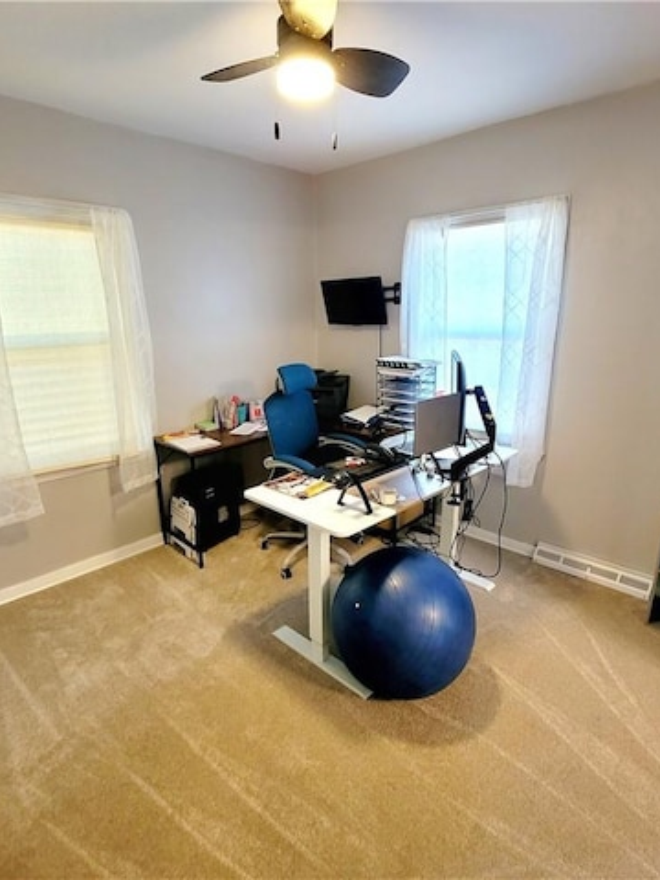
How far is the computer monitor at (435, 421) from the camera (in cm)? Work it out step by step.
Edges: (438, 394), (438, 451)
Physical size ≈ 25.0 cm
Apparent size = 451 - 394 = 57 px
Focal length ≈ 480 px
Distance from the camera = focal length * physical size / apparent size = 480 * 25.0 / 57 = 210.5 cm
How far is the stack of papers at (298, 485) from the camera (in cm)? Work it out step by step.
Edges: (263, 486), (332, 486)
Physical size ≈ 32.5 cm
Apparent size = 332 - 263 = 69 px
Distance from the camera = focal length * physical size / apparent size = 480 * 32.5 / 69 = 226.1 cm
